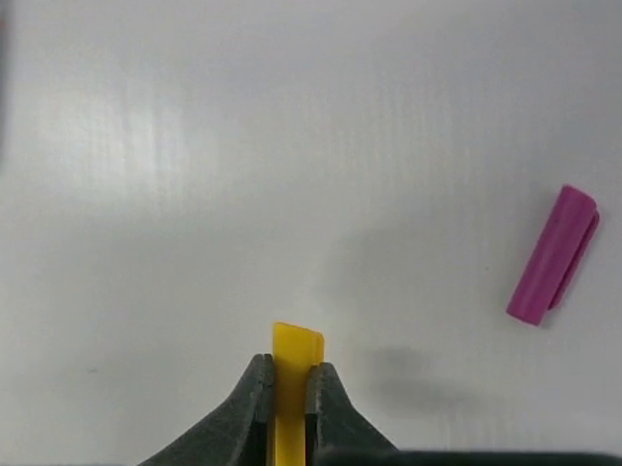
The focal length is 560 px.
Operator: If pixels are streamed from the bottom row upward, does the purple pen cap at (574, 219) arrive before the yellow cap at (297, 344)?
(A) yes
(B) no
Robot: B
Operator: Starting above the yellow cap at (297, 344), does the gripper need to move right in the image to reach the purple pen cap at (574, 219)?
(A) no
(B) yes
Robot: B
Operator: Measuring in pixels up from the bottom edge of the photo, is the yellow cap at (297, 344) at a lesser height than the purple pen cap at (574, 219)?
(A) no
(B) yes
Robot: B
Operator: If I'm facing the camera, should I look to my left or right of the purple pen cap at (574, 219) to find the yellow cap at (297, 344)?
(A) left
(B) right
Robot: B
